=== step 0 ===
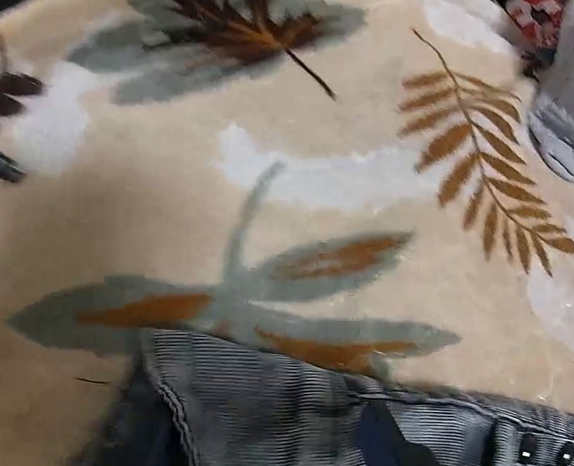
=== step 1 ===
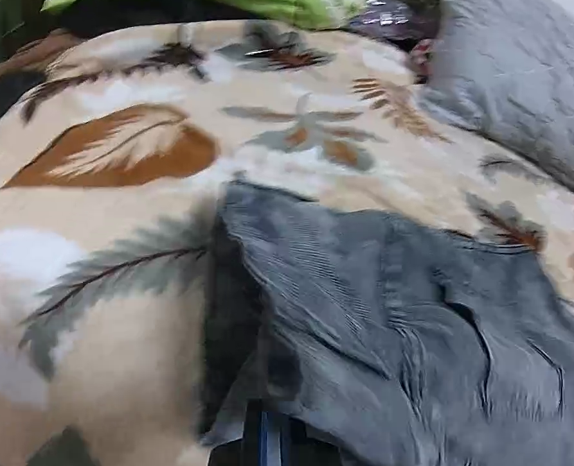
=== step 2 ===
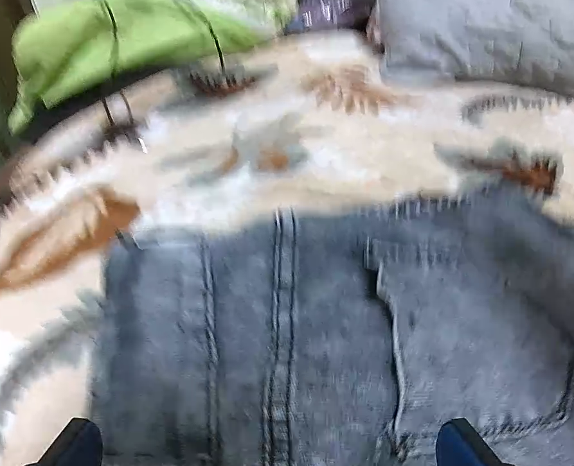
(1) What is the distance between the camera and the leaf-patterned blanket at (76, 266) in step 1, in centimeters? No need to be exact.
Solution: about 21 centimeters
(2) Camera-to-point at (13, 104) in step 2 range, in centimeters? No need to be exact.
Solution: about 81 centimeters
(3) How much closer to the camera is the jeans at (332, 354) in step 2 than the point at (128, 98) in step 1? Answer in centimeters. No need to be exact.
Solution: 18 centimeters
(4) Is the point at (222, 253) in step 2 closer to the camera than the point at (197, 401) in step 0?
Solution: no
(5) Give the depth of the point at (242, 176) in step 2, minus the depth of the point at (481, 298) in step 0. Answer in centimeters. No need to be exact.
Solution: 17 centimeters
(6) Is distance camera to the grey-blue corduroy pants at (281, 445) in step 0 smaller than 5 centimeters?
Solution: no
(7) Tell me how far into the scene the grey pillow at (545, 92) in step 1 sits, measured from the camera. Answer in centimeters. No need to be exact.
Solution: about 51 centimeters
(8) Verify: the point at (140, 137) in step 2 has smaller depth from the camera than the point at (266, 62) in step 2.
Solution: yes
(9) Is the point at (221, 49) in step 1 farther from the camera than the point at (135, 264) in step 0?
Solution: yes
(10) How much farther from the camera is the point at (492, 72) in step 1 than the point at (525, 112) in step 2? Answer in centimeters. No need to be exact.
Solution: 9 centimeters
